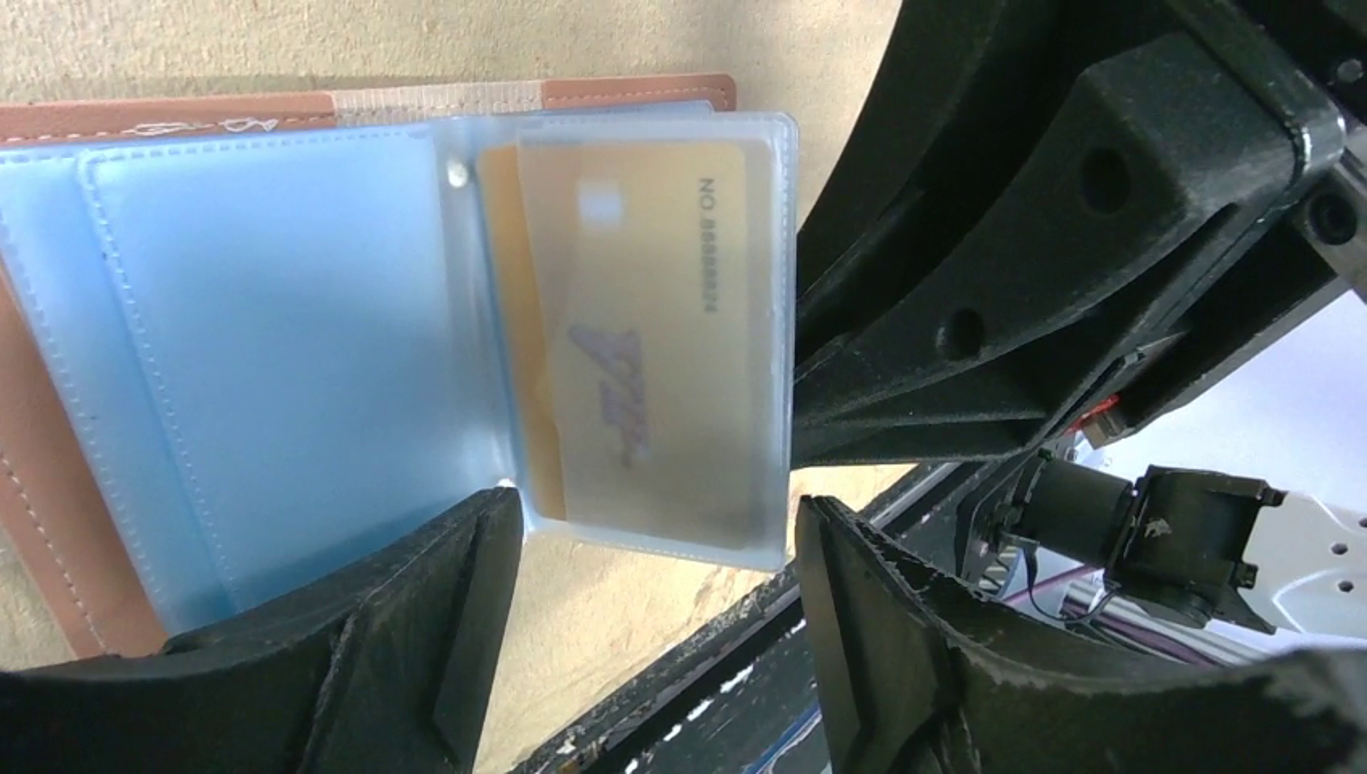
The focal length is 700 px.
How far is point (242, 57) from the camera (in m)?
0.108
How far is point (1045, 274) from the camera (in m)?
0.096
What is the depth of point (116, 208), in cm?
9.4
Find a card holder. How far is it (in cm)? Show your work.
Position in the image: (263, 299)
Opposite edges: (61, 394), (789, 341)
Span in pixels = sqrt((789 - 61)**2 + (394 - 341)**2) = 730 px
True span ~ 11.1 cm
Depth = focal length * true span / span in pixels = 700 * 11.1 / 730 = 10.6 cm
